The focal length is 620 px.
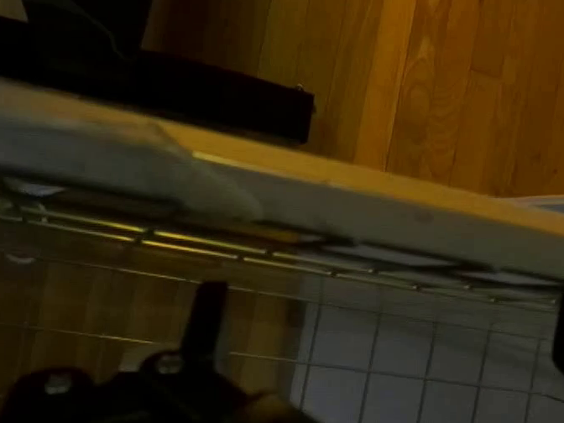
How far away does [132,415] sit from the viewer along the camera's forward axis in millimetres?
109

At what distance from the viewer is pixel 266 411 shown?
0.09m

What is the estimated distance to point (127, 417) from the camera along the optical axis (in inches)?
4.29

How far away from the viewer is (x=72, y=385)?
0.11 m
